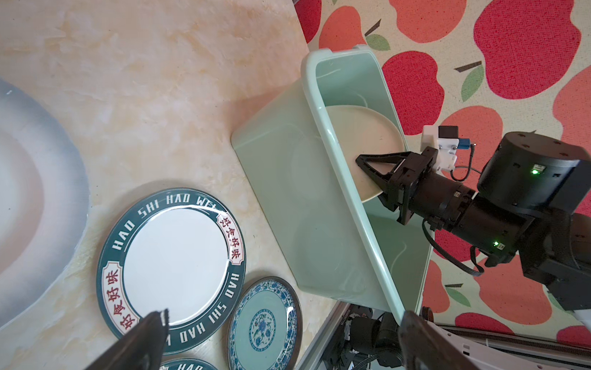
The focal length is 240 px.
[INFO] the surface at (x=205, y=330) vs the cream plate at (x=364, y=137) farther: the cream plate at (x=364, y=137)
[INFO] which farther the surface at (x=301, y=363) vs the surface at (x=392, y=182): the surface at (x=301, y=363)
[INFO] range the cream plate at (x=364, y=137) to the surface at (x=205, y=330): 33.9cm
[INFO] viewer distance to the surface at (x=501, y=226): 25.1cm
[INFO] camera-to-surface at (x=64, y=182) distance: 21.2cm
